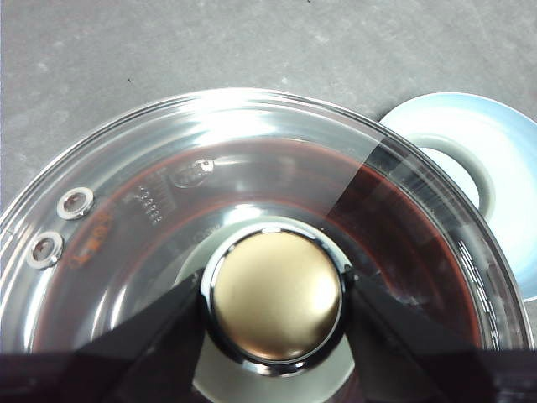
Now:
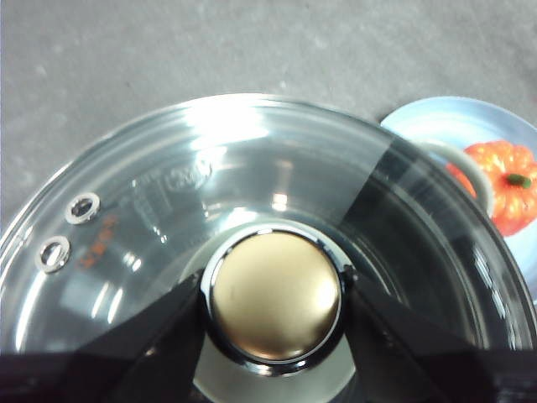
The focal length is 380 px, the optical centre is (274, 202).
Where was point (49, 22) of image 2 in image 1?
[49, 17]
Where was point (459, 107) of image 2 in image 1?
[460, 102]
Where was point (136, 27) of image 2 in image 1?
[136, 22]
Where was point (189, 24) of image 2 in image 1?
[189, 19]
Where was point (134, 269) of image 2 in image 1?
moved
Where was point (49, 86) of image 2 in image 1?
[50, 82]
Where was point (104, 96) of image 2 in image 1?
[105, 92]
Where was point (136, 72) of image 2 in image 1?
[136, 67]
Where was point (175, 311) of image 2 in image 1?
on the gripper
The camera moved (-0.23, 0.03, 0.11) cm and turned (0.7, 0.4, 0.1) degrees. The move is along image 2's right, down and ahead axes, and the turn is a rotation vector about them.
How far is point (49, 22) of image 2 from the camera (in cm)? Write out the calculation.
Same point in image 1: (49, 17)
Lens distortion: small
With the camera's turn undone = (49, 17) rotated by (-0.7, -0.4, -0.1) degrees = (46, 22)
Parallax in x = 46 - 49 = -3 px, too small to triangulate
Estimated depth ~ 42.3 cm
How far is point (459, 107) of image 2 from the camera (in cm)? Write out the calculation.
Same point in image 1: (460, 102)
Lens distortion: small
With the camera's turn undone = (460, 102) rotated by (-0.7, -0.4, -0.1) degrees = (456, 107)
Parallax in x = 456 - 459 = -3 px, too small to triangulate
Estimated depth ~ 39.3 cm
